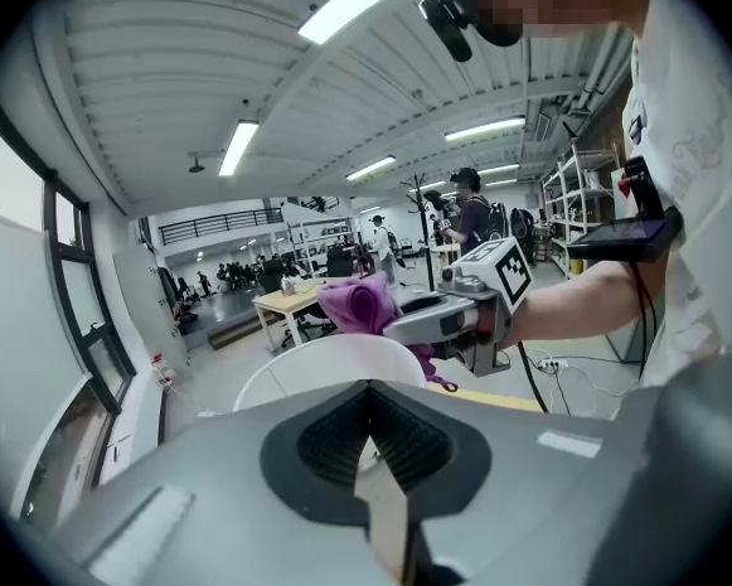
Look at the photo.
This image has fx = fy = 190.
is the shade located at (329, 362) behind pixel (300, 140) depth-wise No
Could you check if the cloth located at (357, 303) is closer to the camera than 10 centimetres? No
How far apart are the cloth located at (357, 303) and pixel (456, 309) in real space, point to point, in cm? Approximately 9.9 centimetres
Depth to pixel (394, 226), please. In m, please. Approximately 5.118 metres
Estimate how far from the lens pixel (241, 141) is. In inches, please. Approximately 56.1 inches
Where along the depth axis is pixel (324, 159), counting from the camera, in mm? Approximately 3187 millimetres
